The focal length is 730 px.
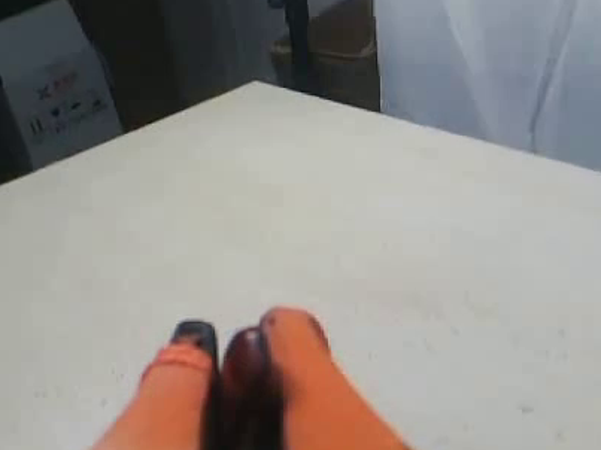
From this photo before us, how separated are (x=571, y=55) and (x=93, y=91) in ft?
3.27

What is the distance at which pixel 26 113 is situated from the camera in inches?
52.03

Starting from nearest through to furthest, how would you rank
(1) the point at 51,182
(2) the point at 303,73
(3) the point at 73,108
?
1. (1) the point at 51,182
2. (2) the point at 303,73
3. (3) the point at 73,108

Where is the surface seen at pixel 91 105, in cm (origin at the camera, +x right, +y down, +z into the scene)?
(-41.5, -23.8, 142.3)

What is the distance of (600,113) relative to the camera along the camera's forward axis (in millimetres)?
673

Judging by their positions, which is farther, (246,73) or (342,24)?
(246,73)

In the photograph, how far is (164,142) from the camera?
701 mm

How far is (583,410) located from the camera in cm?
35.9

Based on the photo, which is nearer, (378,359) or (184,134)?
(378,359)

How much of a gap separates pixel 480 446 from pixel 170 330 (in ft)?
0.62

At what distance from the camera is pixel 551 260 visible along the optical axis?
0.46 m

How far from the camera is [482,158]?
0.59 m

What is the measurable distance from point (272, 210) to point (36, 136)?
0.94 meters

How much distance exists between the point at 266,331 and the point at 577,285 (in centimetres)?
36.6

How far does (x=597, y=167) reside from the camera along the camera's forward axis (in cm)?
69.5

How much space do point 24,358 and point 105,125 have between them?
108.3 centimetres

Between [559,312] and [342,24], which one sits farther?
[342,24]

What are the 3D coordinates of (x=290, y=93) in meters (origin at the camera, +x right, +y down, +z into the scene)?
(-0.011, -0.139, 0.770)

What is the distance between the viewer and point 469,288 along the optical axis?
447 millimetres

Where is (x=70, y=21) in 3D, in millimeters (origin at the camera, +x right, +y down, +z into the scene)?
(-434, -385, 1342)

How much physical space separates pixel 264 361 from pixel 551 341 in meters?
0.33

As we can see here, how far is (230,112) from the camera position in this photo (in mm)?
748

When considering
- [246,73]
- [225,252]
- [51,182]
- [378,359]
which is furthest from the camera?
[246,73]
